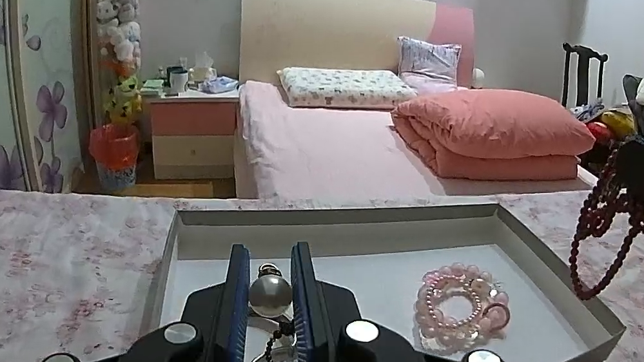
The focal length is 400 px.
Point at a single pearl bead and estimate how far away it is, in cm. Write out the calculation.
Pixel: (270, 297)
Opposite edges: (260, 314), (281, 275)
Apparent size = sqrt((281 - 260)^2 + (314 - 275)^2) = 44 px
True size: about 1.4 cm
Distance from the camera = focal length * true size / apparent size = 400 * 1.4 / 44 = 12.7 cm
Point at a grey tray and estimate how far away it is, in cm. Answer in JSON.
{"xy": [590, 310], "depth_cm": 22.6}
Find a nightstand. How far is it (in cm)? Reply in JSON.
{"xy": [195, 131], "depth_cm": 202.0}
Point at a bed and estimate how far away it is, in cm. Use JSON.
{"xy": [369, 138], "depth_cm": 155.8}
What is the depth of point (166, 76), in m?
2.12
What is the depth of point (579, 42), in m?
2.38
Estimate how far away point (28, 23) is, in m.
1.34
